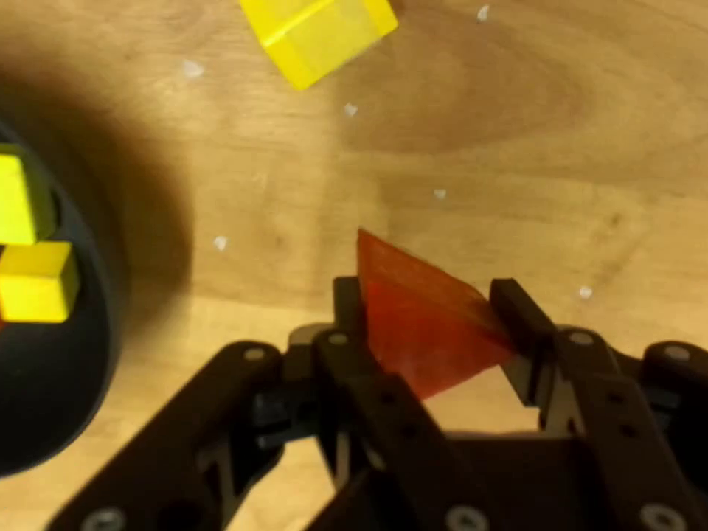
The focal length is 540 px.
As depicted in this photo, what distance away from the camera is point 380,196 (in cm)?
23.5

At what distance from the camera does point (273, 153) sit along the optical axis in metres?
0.228

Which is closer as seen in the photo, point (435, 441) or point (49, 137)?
point (435, 441)

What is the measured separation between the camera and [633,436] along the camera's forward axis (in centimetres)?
8.7

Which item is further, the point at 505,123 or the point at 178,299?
the point at 178,299

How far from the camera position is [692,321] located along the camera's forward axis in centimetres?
25.8

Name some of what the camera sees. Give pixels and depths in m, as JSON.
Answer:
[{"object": "yellow block", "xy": [318, 37], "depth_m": 0.179}, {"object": "wood-plank table", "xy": [674, 243], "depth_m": 0.242}, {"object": "red block", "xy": [427, 324], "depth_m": 0.144}, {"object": "bowl", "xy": [9, 414], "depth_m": 0.230}]

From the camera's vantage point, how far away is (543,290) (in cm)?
25.2

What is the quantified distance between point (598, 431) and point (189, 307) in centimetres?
20.8

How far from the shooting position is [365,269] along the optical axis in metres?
0.152

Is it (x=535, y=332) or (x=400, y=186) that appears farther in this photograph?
(x=400, y=186)

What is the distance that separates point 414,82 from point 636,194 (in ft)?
0.346

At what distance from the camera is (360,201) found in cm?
23.7

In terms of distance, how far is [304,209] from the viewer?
0.238 metres

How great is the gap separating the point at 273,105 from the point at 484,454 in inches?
6.72

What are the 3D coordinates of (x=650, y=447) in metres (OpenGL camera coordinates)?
(0.045, -0.028, -0.084)

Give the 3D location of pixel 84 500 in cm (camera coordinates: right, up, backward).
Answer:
(-3.9, -3.4, -7.7)

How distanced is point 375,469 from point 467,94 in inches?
6.77
